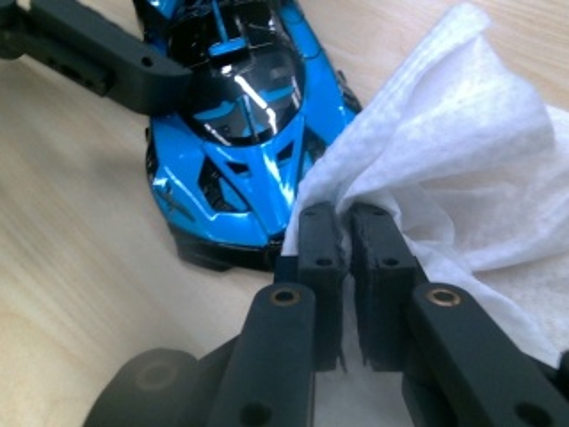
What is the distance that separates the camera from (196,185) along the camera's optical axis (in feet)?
0.36

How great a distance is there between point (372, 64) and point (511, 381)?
0.475 feet

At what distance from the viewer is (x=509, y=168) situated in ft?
0.31

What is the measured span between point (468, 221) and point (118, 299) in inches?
4.23

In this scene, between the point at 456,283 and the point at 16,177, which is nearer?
the point at 456,283

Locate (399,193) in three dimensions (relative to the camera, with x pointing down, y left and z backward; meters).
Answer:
(-0.005, -0.027, -0.091)

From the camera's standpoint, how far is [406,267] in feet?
0.22

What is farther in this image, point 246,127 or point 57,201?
point 57,201

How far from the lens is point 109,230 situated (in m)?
0.14

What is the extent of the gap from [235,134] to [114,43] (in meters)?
0.04

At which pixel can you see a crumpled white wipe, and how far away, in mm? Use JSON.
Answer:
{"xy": [509, 178], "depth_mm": 93}

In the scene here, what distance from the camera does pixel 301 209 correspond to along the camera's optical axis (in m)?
0.10

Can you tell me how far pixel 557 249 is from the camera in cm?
8.7

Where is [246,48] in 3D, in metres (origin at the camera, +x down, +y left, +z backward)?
(-0.053, 0.012, -0.125)

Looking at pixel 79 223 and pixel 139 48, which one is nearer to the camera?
pixel 139 48

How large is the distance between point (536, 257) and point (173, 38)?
0.13 m

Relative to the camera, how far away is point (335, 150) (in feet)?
0.29

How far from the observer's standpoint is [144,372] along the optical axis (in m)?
0.06
